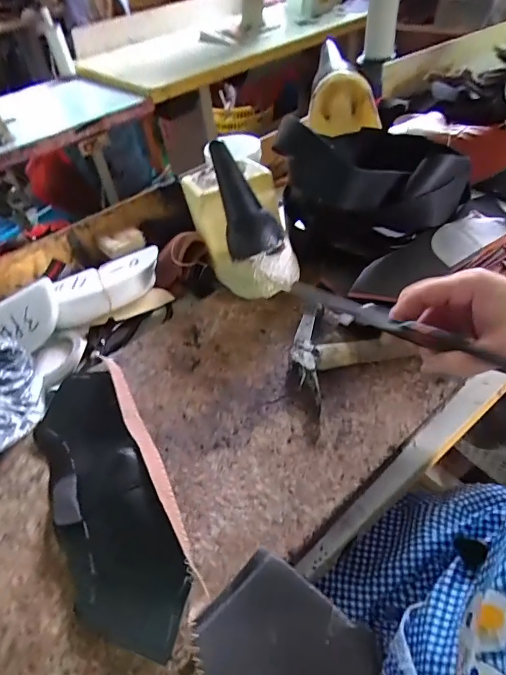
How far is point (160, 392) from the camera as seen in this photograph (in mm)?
461

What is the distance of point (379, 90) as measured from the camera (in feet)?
3.031

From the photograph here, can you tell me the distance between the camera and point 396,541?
0.410 metres

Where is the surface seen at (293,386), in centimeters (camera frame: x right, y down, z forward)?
(4.2, 5.0, 44.3)

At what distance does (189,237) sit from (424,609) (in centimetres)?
51.0

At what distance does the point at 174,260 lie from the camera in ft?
1.978

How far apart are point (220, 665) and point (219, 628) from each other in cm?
1.8

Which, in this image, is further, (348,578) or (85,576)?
(348,578)

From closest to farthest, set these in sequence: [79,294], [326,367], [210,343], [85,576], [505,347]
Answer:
[505,347]
[85,576]
[326,367]
[210,343]
[79,294]

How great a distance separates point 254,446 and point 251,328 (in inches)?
6.30

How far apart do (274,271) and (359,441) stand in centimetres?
22.4

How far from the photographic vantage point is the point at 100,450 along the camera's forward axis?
1.308ft

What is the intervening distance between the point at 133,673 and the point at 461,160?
555mm

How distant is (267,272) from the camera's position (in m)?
0.512

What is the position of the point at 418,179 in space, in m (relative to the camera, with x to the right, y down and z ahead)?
(0.177, -0.168, 0.458)

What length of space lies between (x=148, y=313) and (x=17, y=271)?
0.218m

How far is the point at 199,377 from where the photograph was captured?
469 millimetres

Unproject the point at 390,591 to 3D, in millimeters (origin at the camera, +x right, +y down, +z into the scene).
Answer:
(125, 230, 388)

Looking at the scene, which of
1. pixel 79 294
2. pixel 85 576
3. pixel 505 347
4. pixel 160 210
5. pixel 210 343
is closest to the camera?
pixel 505 347

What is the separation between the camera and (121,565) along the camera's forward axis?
12.77 inches

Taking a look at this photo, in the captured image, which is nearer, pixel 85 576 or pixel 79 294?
pixel 85 576

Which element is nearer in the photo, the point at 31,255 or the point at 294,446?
the point at 294,446

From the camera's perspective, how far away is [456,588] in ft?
1.140
